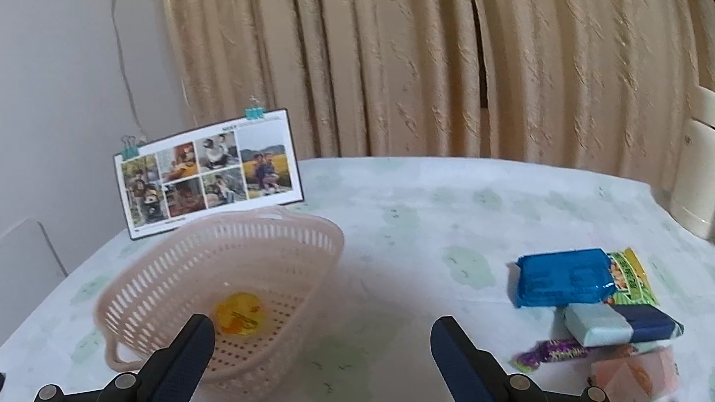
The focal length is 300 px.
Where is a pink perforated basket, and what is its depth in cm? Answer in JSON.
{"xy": [271, 240], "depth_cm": 26.7}
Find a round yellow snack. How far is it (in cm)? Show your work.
Location: (239, 314)
Edges: (232, 294), (246, 336)
Span in pixels = √((246 − 232)² + (336 − 294)²) = 44 px
Actual span ≈ 3.4 cm
Distance = focal length × actual span / span in pixels = 300 × 3.4 / 44 = 23.2 cm
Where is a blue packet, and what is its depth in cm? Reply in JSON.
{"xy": [561, 278], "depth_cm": 19.3}
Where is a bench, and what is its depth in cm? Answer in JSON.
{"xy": [409, 216], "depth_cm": 37.5}
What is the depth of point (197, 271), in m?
0.272
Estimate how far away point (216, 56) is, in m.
0.931
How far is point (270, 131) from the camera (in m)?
0.429
